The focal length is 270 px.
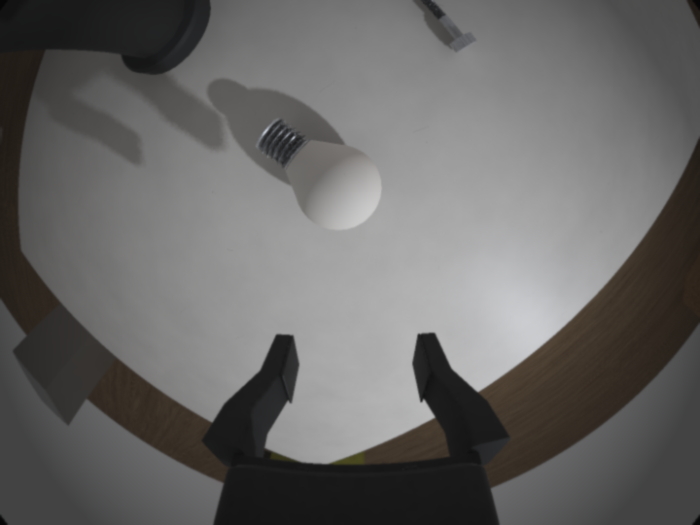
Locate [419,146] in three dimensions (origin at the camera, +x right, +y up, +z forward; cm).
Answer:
(5.0, 8.4, 17.8)

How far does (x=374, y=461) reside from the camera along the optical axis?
1858 mm

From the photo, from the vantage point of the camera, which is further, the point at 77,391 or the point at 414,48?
the point at 77,391

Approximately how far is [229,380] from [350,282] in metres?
0.227

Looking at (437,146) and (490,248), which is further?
(490,248)

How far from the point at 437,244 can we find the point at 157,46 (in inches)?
10.96

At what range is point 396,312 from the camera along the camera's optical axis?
24.5 cm

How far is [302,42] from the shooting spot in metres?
0.144

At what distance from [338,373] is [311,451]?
0.252 m

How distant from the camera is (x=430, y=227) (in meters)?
0.206

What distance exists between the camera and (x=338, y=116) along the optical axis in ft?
0.559

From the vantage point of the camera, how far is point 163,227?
212 millimetres

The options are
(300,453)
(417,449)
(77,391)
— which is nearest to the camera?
(300,453)

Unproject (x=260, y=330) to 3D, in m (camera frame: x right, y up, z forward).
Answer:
(-0.094, -0.070, 0.262)

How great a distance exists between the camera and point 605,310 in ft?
3.556

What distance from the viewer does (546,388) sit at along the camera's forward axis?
55.03 inches

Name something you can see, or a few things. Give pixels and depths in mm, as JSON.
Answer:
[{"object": "bulb", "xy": [324, 176], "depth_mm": 141}, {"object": "bolt", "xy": [450, 26], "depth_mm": 124}]

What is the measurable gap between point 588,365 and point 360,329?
84.71 inches
